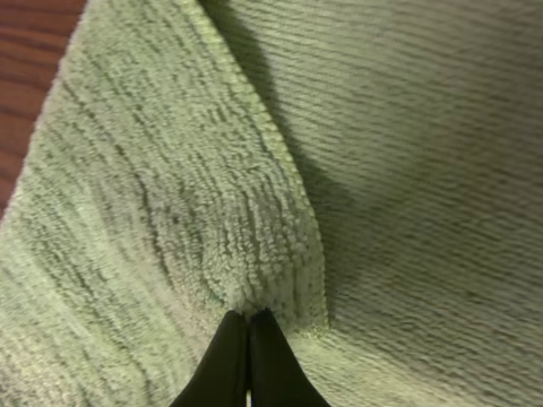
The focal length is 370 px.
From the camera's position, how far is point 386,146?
9.5 centimetres

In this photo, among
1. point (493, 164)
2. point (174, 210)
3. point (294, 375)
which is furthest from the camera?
point (174, 210)

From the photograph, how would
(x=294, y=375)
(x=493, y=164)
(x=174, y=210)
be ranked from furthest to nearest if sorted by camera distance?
(x=174, y=210), (x=493, y=164), (x=294, y=375)

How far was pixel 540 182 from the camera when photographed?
8.7cm

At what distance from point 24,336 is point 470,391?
0.17 meters

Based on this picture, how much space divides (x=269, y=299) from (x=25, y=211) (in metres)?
0.10

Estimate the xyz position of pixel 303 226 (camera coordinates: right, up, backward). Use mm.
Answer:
(9, -6, -104)

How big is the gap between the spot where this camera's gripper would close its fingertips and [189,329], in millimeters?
35

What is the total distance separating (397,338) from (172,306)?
71 mm

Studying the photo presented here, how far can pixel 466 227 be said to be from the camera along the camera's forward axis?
9.4 centimetres

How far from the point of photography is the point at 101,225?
0.405 ft

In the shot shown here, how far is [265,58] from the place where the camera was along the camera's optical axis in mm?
99

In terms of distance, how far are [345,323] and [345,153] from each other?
5.0cm

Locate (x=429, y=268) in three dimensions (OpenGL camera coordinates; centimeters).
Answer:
(4.1, -1.7, -9.9)

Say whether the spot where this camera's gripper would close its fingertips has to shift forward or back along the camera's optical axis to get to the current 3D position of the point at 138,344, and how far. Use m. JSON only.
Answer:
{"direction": "forward", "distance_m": 0.037}

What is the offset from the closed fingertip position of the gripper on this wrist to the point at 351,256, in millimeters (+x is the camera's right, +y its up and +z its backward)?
(30, 20, -9)

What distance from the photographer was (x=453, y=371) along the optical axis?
0.10 meters

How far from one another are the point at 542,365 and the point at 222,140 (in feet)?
0.33

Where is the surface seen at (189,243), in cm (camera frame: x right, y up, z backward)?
(-2.6, -1.3, -11.4)

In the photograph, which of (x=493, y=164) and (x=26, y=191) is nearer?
(x=493, y=164)

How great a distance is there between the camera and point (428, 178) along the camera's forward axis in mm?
94

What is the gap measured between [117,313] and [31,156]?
65 mm

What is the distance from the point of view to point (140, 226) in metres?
0.12

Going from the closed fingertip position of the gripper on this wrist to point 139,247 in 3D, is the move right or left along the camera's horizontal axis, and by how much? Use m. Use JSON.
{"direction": "left", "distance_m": 0.037}

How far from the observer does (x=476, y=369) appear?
0.330 ft

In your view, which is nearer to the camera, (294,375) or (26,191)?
(294,375)

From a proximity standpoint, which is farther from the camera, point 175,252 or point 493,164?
point 175,252
